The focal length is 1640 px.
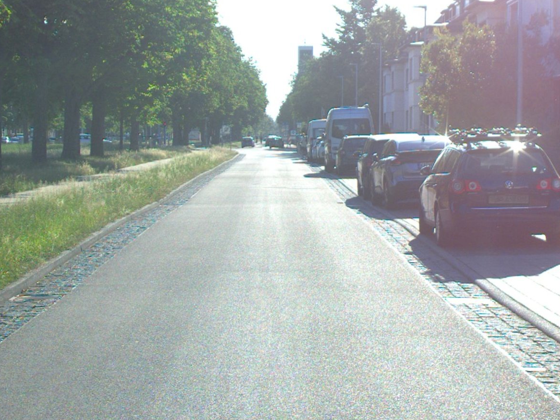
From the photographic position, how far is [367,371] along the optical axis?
36.5 ft

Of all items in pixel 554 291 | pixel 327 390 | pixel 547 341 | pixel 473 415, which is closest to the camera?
pixel 473 415

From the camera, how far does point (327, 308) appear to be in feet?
50.6

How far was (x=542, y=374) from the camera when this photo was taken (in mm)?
11150

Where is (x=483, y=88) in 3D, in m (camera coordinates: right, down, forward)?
(6.80, -4.03, 54.88)

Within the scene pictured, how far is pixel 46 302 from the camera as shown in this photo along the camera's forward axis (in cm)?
1652

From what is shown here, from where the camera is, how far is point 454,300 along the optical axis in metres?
16.6

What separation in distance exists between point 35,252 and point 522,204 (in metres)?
6.64

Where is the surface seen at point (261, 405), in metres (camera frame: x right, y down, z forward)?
(-0.10, 1.13, 9.56)

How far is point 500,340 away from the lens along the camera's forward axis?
1322 centimetres

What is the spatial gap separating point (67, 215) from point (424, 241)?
18.4 feet

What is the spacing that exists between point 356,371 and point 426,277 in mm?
7865

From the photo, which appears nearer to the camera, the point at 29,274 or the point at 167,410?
the point at 167,410

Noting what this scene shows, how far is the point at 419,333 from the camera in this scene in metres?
13.5

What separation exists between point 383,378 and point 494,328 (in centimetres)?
357

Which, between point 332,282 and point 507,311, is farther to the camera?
point 332,282

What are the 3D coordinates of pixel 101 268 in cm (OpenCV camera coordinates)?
(-218, 72, 2020)

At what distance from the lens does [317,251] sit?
22195 millimetres

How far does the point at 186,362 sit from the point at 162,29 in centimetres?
5291

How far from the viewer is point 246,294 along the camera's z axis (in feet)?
54.7

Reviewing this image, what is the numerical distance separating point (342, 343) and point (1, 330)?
3.09 meters

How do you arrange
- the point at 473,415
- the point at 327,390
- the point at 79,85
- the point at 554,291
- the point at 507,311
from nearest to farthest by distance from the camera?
the point at 473,415, the point at 327,390, the point at 507,311, the point at 554,291, the point at 79,85

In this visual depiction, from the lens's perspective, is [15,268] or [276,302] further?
[15,268]
